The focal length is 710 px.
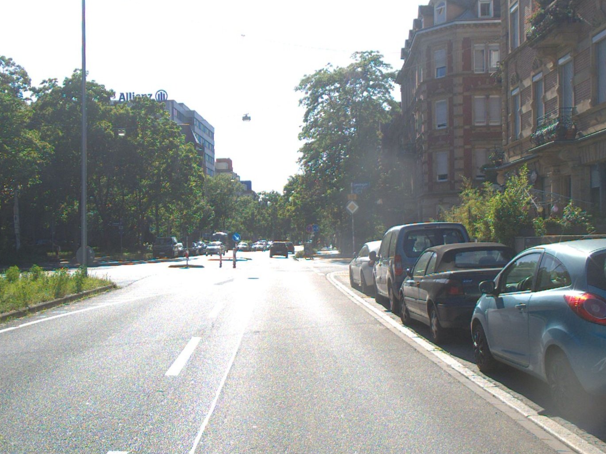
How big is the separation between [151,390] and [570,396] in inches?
156

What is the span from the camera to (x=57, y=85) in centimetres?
6033

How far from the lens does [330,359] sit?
9321 mm

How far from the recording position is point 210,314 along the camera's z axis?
14601 millimetres

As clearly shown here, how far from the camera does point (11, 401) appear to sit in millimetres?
6537

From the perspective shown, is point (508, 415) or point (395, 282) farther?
point (395, 282)

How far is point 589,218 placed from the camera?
22.9 m

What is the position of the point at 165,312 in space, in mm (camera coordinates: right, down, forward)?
(-2889, 1712, 14825)

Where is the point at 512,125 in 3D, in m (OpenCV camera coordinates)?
(9.25, -4.25, 32.06)

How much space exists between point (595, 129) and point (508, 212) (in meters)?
4.24

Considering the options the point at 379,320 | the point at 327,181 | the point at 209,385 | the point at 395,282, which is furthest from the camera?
the point at 327,181

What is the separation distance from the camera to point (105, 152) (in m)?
56.6

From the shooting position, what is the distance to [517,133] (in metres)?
31.6

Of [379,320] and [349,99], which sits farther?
[349,99]

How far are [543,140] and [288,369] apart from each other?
20404mm

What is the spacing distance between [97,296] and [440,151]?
3701 centimetres

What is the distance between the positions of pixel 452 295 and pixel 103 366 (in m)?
4.98

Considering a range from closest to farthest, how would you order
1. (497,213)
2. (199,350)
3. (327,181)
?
(199,350), (497,213), (327,181)

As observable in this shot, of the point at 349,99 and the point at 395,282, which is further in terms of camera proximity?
the point at 349,99

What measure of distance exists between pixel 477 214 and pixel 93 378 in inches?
820

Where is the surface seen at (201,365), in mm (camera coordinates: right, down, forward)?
(-1277, 1662, 8865)

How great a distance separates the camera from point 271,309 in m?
15.9

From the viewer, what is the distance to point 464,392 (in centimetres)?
752
